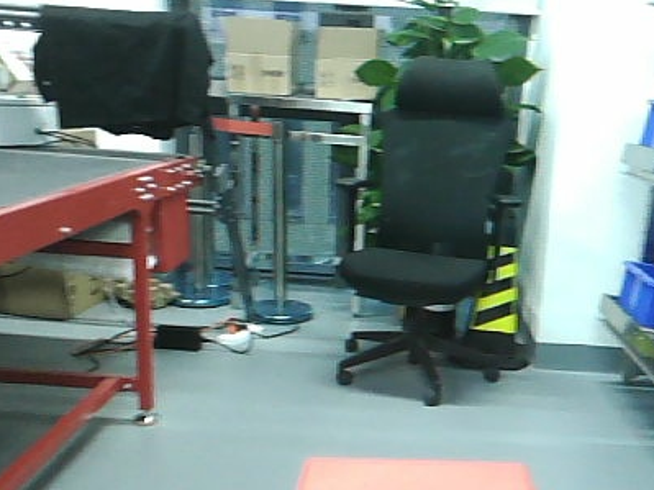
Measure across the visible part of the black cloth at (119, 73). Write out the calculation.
Actual span ~ 51.0 cm
Edge pixels: (34, 69), (209, 78)
Span in the image = sqrt((209 - 34)**2 + (78 - 69)**2) = 175 px
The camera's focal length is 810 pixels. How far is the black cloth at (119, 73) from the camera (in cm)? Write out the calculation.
Depth = focal length * actual span / span in the image = 810 * 51.0 / 175 = 236.1 cm
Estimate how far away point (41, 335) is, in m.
3.278
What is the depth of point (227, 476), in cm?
221.6
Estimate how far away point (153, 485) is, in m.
2.139
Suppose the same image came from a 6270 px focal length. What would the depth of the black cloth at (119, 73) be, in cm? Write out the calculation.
Depth = focal length * actual span / span in the image = 6270 * 51.0 / 175 = 1827.3 cm
